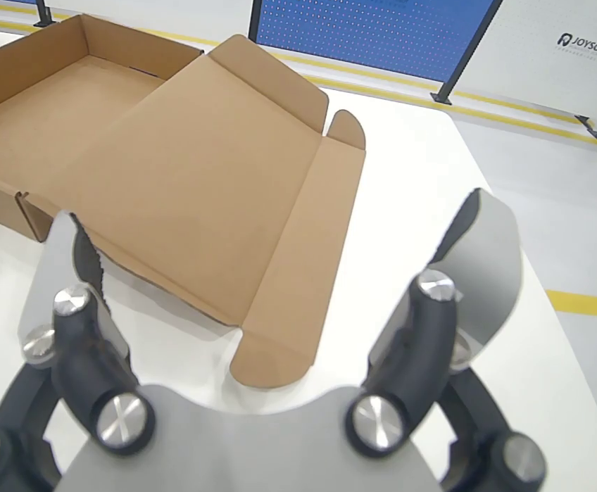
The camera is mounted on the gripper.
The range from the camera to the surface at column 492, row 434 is 3.1 in.
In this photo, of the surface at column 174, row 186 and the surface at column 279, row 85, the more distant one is the surface at column 279, row 85.
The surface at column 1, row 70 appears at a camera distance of 13.5 in.
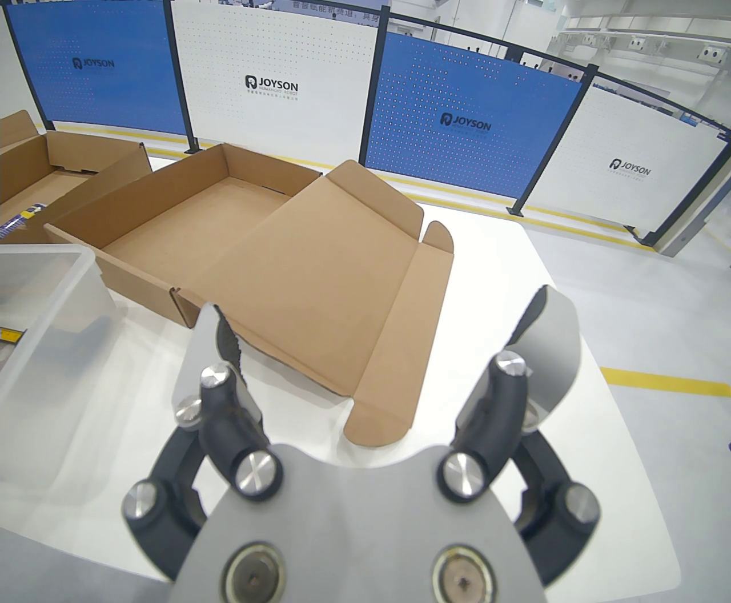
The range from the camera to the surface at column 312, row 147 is 91.6 in.
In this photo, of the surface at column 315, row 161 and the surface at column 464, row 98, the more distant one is the surface at column 315, row 161.
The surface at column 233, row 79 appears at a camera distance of 78.5 in.
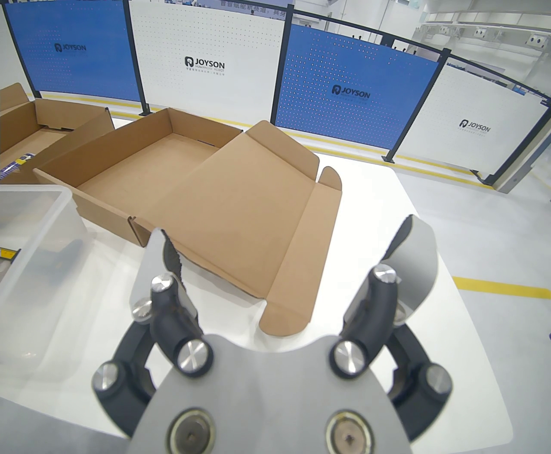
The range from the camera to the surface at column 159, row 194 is 15.2 in.
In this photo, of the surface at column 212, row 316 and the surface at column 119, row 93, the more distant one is the surface at column 119, row 93.
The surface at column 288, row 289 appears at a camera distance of 11.6 in.
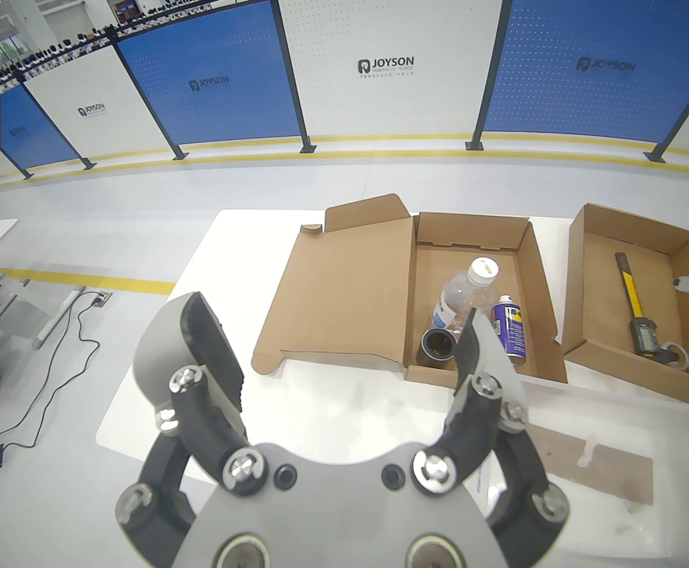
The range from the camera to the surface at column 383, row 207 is 20.6 in.
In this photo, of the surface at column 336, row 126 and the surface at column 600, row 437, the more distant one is the surface at column 336, row 126.
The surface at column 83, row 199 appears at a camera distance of 100.2 in.
